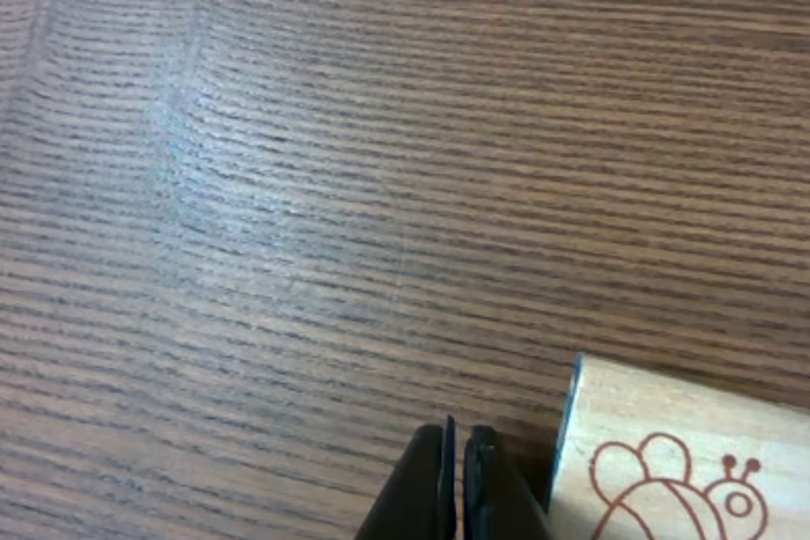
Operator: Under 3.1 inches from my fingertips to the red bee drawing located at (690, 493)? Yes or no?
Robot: yes
